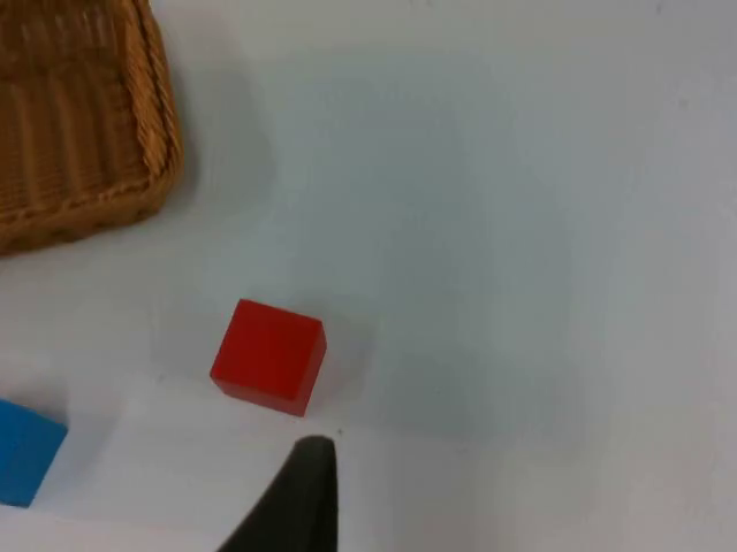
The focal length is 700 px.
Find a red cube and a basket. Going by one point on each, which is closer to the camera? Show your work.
Red cube: pixel (267, 355), depth ≈ 38.2 cm
Basket: pixel (81, 115), depth ≈ 48.8 cm
Compare the depths: 38.2 < 48.8
Closer: red cube
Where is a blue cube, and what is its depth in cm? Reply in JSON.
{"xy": [23, 452], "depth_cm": 37.3}
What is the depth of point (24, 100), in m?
0.493
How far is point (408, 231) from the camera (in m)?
0.469
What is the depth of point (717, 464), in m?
0.409
